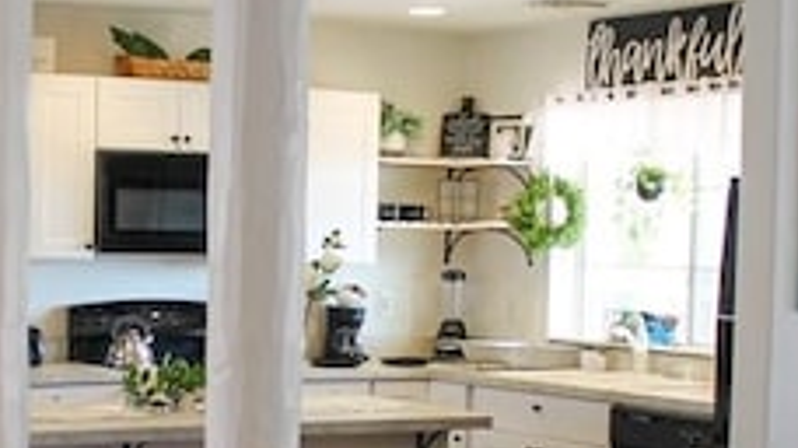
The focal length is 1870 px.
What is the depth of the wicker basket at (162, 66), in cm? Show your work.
Endpoints: (113, 65), (211, 71)
Real span ≈ 40.9 cm
Span in the image = √((211 - 113)² + (71 - 65)²) = 98 px
Depth = focal length × real span / span in the image = 1870 × 40.9 / 98 = 780.4 cm
